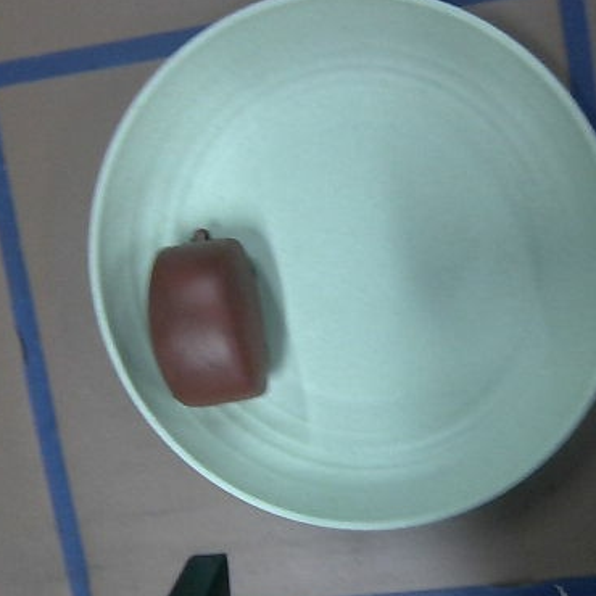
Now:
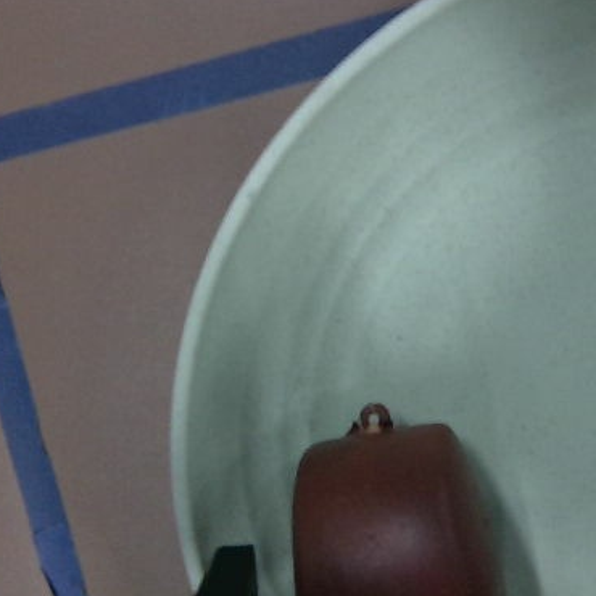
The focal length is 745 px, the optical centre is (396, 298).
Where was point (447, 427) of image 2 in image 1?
[236, 240]
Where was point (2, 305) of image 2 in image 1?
[3, 168]
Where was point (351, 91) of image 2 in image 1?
[192, 60]
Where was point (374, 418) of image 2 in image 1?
[201, 236]
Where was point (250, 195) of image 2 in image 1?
[138, 109]
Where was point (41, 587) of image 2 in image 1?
[13, 335]
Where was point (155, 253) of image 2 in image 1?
[92, 144]
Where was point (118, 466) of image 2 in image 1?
[63, 265]
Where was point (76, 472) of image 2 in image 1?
[39, 268]
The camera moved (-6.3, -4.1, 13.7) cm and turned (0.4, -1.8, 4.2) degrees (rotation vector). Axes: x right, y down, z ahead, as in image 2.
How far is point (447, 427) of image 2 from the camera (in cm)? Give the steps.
Match in image 1: (236, 240)
Lens distortion: small
Without the rotation = (236, 240) rotated by (-0.4, 1.8, -4.2) degrees = (257, 257)
Shift in x = 257 - 447 = -190 px
Pixels from centre = 257 - 396 = -139 px
Depth = (focal length * move right - pixels from centre * move ahead) / shift = (745 * (-6.3) - (-139) * 13.7) / (-190) = (-4693.5 - (-1904.3)) / (-190) = -2789.2 / (-190) = 14.7 cm
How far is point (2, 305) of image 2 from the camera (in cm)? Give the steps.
Match in image 1: (3, 168)
Lens distortion: small
Without the rotation = (3, 168) rotated by (-0.4, 1.8, -4.2) degrees = (25, 203)
Shift in y = 203 - 305 = -102 px
Pixels from centre = 203 - 298 = -95 px
Depth = (focal length * move down - pixels from centre * move ahead) / shift = (745 * (-4.1) - (-95) * 13.7) / (-102) = (-3054.5 - (-1301.5)) / (-102) = -1753 / (-102) = 17.2 cm
